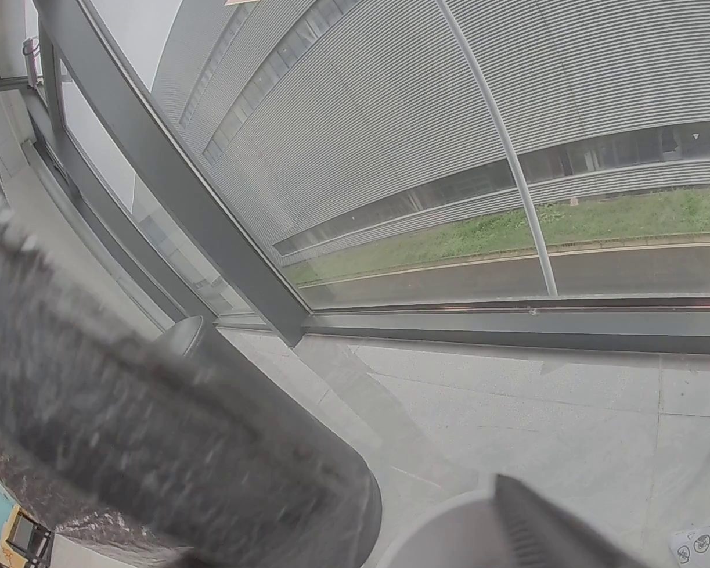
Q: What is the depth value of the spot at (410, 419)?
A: 601 mm
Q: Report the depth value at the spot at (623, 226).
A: 375 mm
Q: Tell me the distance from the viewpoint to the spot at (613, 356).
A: 414 mm
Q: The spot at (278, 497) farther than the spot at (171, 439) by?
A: 52 mm
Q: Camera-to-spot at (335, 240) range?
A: 854 mm
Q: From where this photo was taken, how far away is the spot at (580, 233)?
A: 432 mm
